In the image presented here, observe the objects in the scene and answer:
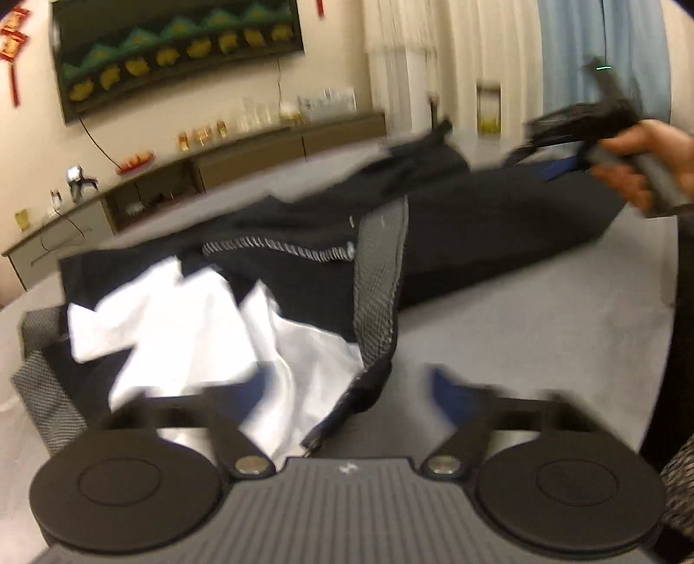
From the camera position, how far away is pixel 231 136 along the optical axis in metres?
1.441

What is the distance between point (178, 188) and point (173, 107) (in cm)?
48.3

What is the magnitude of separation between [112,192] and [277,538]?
175.0 centimetres

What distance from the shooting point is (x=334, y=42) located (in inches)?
65.09

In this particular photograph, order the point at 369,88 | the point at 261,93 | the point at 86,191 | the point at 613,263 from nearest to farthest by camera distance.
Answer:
the point at 613,263
the point at 86,191
the point at 261,93
the point at 369,88

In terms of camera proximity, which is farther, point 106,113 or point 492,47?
point 492,47

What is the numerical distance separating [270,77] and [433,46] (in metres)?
1.064

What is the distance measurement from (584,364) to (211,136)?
1.934m

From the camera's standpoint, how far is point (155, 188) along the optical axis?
1.475 meters

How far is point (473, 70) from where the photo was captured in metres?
1.724

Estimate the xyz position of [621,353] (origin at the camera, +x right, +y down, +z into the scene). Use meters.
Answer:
(0.235, 0.049, 0.203)

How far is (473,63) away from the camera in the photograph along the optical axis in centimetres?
169.0

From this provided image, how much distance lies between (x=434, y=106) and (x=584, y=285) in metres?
2.024

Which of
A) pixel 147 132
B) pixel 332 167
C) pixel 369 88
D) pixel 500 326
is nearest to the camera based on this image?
pixel 500 326

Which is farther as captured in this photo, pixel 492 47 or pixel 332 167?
pixel 492 47

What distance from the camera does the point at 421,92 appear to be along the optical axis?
1800mm

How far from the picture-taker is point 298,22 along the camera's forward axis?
1394mm

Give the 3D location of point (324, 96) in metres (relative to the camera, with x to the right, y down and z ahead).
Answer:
(-0.159, -1.305, 1.838)

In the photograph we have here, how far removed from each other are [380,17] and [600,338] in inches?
92.77

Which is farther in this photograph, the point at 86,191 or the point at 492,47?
the point at 492,47

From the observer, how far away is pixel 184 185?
1557 millimetres

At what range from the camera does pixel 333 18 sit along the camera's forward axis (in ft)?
5.062

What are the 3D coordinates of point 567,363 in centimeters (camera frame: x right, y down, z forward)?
(17.1, 5.2, 20.9)
